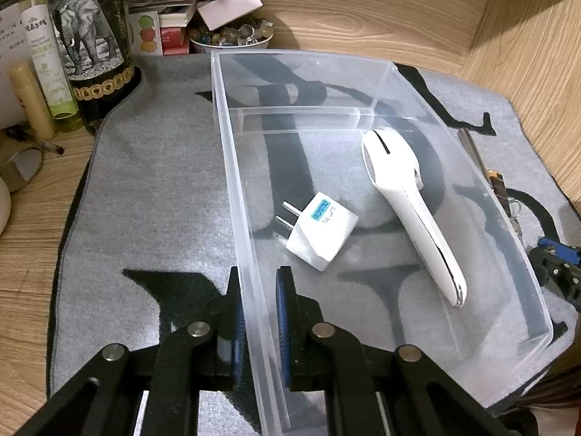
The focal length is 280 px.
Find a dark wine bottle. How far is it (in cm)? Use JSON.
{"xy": [97, 26], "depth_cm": 16.7}
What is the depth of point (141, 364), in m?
0.064
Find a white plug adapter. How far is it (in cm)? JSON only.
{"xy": [321, 230], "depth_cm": 15.3}
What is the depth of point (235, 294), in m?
0.094
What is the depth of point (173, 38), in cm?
26.3
